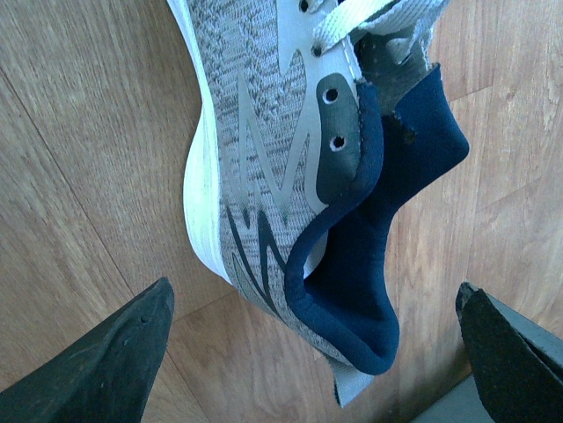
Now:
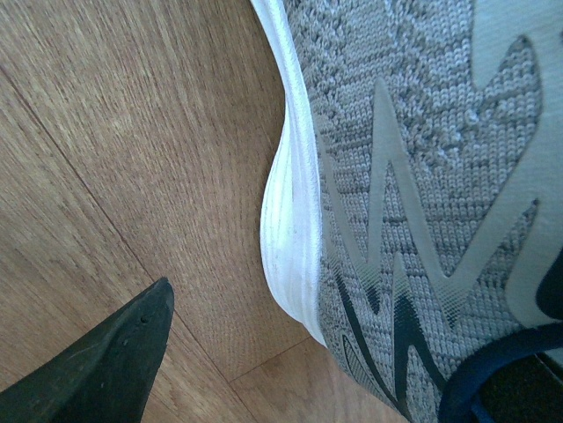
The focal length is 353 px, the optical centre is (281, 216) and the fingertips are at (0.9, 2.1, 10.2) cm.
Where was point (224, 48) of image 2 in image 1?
[158, 51]
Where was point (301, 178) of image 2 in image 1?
[207, 142]
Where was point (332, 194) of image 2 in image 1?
[221, 147]
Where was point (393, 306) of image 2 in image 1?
[256, 218]
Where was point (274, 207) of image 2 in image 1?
[192, 172]
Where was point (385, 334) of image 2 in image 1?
[254, 241]
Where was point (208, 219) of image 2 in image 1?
[141, 181]
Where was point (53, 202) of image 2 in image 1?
[17, 153]
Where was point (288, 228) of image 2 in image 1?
[201, 185]
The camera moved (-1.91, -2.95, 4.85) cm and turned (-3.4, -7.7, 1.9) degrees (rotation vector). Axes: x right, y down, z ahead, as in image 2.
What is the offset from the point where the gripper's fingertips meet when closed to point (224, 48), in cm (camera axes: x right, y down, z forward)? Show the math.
Match in image 1: (158, 51)
Lens distortion: small
Corrected for the turn = (158, 51) rotated by (3.4, 7.7, -1.9) degrees = (201, 35)
Shift in x = 201 - 224 = -23 px
Pixels from centre = 201 - 281 = -80 px
Depth = (focal length * move right - pixels from centre * move ahead) / shift = (353 * (-1.91) - (-80) * 4.85) / (-23) = (-674.23 - (-388)) / (-23) = -286.23 / (-23) = 12.4 cm
Right of the camera = (x - centre x) * depth / focal length = (224 - 281) * 12.4 / 353 = -2.0 cm
Down from the camera = (y - centre y) * depth / focal length = (48 - 216) * 12.4 / 353 = -5.9 cm
From the fingertips = (right, down, depth) - fingertips = (-2.0, -5.9, 12.4) - (0.9, 2.1, 10.2) = (-2.9, -8.0, 2.2) cm
If I closed now, would that point be between the fingertips? no
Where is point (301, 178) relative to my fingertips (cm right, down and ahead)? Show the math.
Match in image 1: (207, 142)
Lens distortion: small
Corrected for the turn = (207, 142) rotated by (3.4, 7.7, -1.9) degrees = (252, 123)
Shift in y = 123 - 178 = -55 px
Pixels from centre = 123 - 216 = -93 px
Depth = (focal length * move down - pixels from centre * move ahead) / shift = (353 * (-2.95) - (-93) * 4.85) / (-55) = (-1041.35 - (-451.05)) / (-55) = -590.3 / (-55) = 10.7 cm
Right of the camera = (x - centre x) * depth / focal length = (301 - 281) * 10.7 / 353 = 0.6 cm
Down from the camera = (y - centre y) * depth / focal length = (178 - 216) * 10.7 / 353 = -1.2 cm
From the fingertips = (right, down, depth) - fingertips = (0.6, -1.2, 10.7) - (0.9, 2.1, 10.2) = (-0.3, -3.3, 0.5) cm
If I closed now, would that point be between the fingertips? no
